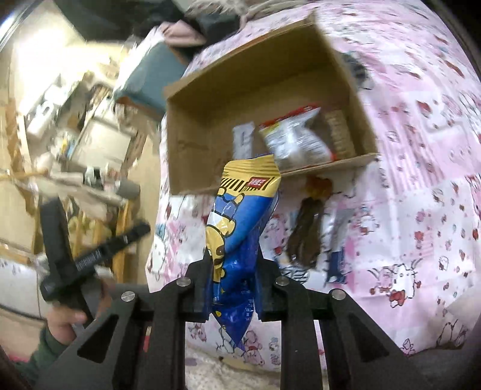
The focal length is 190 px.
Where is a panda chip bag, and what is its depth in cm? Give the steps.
Position in the image: (248, 196)
Edge pixels: (206, 240), (257, 251)
Apparent span = √((257 - 206)² + (251 - 240)²) = 52 px
Physical span ≈ 2.9 cm
Depth = focal length · physical span / apparent span = 190 · 2.9 / 52 = 10.6 cm
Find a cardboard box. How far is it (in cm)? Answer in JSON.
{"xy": [291, 68], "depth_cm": 22.7}
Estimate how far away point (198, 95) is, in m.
0.29
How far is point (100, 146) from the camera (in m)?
2.02
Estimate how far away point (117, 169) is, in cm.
220.7
